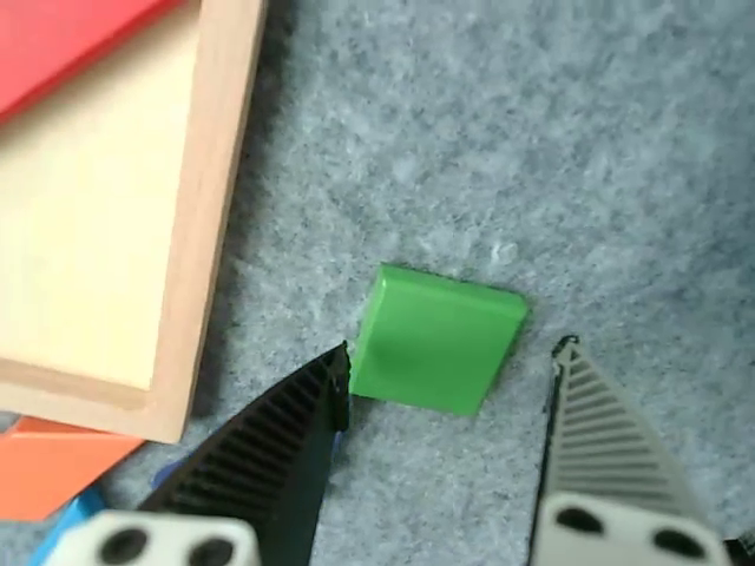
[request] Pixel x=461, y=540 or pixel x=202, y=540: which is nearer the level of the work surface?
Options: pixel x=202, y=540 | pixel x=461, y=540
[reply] pixel x=461, y=540
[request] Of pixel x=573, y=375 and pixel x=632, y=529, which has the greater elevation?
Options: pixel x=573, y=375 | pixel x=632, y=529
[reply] pixel x=632, y=529
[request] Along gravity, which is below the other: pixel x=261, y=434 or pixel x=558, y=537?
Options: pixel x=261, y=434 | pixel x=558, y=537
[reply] pixel x=261, y=434
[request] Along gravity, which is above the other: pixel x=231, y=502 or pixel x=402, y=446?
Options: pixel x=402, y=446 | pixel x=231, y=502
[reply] pixel x=231, y=502
